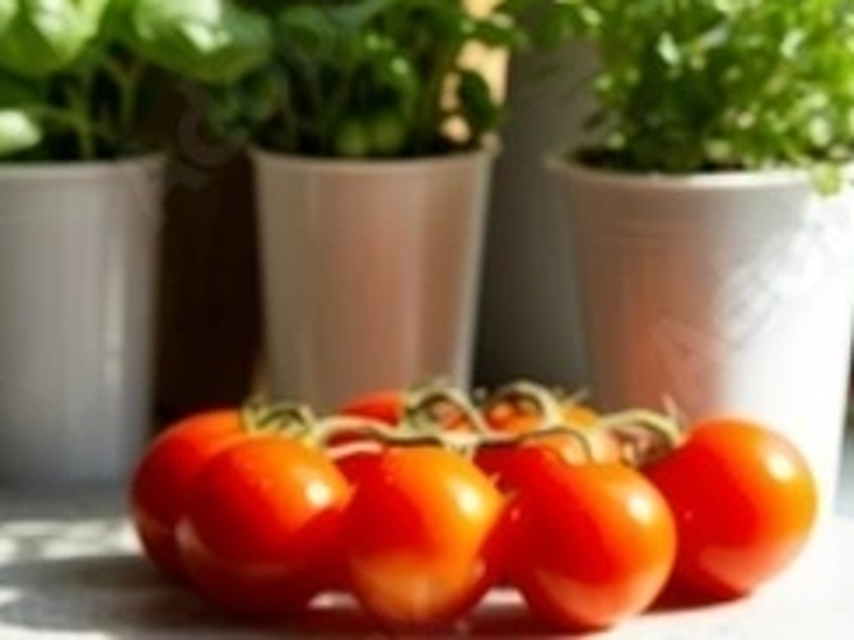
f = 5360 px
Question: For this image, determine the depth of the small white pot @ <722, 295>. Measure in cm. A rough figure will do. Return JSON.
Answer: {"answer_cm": 177}

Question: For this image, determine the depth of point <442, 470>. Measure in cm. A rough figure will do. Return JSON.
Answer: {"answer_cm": 166}

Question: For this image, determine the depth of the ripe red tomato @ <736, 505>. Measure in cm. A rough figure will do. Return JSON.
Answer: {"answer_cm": 169}

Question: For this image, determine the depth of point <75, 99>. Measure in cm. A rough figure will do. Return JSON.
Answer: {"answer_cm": 184}

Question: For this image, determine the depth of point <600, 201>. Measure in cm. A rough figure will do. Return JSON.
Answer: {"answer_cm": 178}

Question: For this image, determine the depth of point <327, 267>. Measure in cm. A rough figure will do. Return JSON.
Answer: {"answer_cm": 182}

